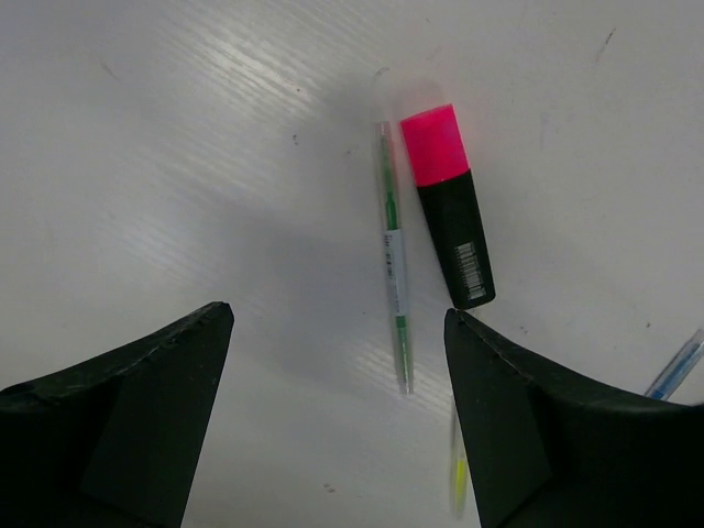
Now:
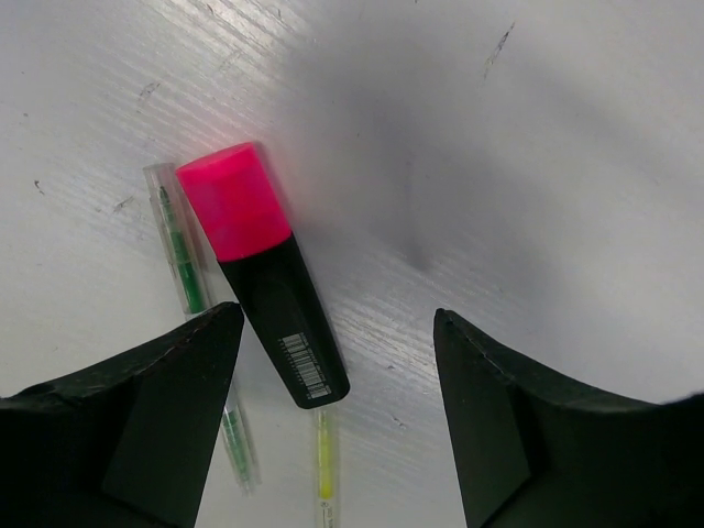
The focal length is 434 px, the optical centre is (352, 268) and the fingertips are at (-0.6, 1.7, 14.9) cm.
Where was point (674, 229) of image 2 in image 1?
out of view
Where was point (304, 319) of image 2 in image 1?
[472, 232]
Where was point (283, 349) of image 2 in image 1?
[457, 255]
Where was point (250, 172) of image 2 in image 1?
[446, 124]
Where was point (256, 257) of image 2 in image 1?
[447, 182]
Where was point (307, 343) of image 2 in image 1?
[474, 251]
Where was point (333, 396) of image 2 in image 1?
[487, 297]
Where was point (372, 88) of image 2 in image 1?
[523, 70]
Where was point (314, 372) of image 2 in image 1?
[475, 276]
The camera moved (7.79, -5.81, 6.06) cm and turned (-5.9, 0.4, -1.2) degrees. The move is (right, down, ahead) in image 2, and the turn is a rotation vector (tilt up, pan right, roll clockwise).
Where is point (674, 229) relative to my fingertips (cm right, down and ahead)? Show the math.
Match in image 1: out of view, so can't triangulate
Depth ~ 16.4 cm
Right of the camera ~ 12.4 cm
Down from the camera ~ -1.5 cm
Offset = (right, down, depth) - fingertips = (12.4, -1.5, 16.4) - (-0.6, 1.7, 14.9) = (13.0, -3.2, 1.5) cm
Would closing now pinch that exact spot? no
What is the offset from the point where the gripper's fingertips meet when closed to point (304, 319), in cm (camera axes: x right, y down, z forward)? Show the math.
Match in image 1: (472, 232)
Lens distortion: small
Corrected for the turn = (472, 232) rotated by (5.9, -0.4, 1.2) degrees = (472, 189)
Shift in x = 472 - 304 = 168 px
Pixels from centre = 472 - 352 = 120 px
Depth = (focal length * move right - pixels from centre * move ahead) / shift = (434 * 7.79 - 120 * 6.06) / 168 = (3380.86 - 727.2) / 168 = 2653.66 / 168 = 15.8 cm
Right of the camera = (x - centre x) * depth / focal length = (304 - 352) * 15.8 / 434 = -1.7 cm
Down from the camera = (y - centre y) * depth / focal length = (319 - 268) * 15.8 / 434 = 1.9 cm
Offset = (right, down, depth) - fingertips = (-1.7, 1.9, 15.8) - (-0.6, 1.7, 14.9) = (-1.1, 0.2, 0.9) cm
Would closing now pinch that exact spot? yes
